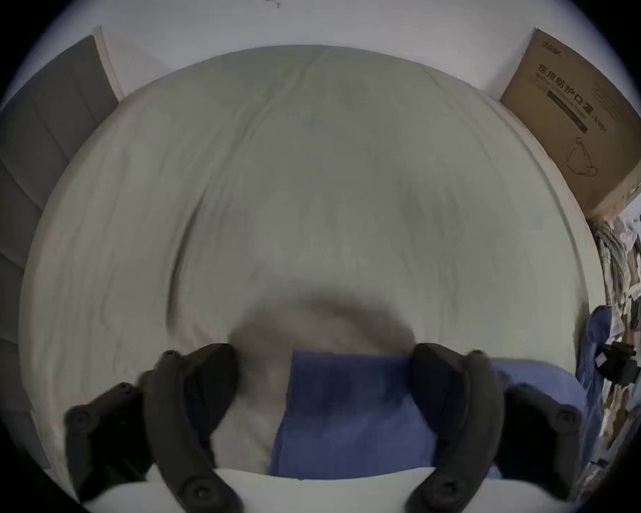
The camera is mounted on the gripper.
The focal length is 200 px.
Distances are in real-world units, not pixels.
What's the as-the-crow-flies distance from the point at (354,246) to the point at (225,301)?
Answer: 7.5 cm
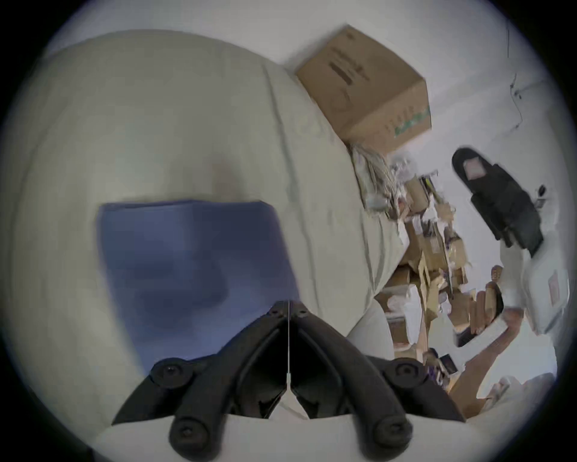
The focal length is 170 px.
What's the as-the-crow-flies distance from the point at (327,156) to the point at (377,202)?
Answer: 25.4 cm
